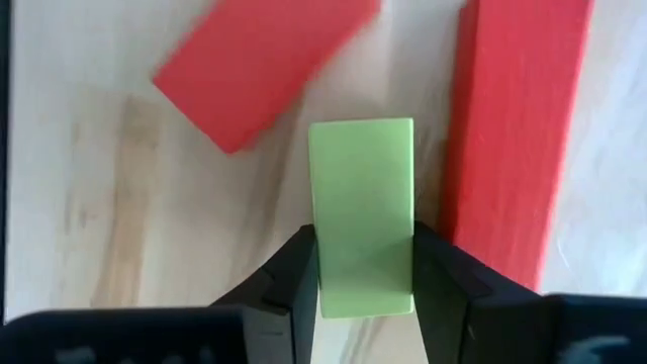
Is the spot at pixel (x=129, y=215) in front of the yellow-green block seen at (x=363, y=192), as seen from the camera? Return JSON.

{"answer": false}

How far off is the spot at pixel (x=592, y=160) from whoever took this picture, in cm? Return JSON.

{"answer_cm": 10.6}

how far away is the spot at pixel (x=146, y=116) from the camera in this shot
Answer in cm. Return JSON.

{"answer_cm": 10.8}

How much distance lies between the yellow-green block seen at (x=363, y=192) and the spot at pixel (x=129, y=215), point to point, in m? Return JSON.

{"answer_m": 0.087}

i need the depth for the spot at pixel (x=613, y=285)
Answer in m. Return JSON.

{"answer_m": 0.118}

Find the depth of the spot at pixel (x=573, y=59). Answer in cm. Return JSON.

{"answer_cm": 8.1}

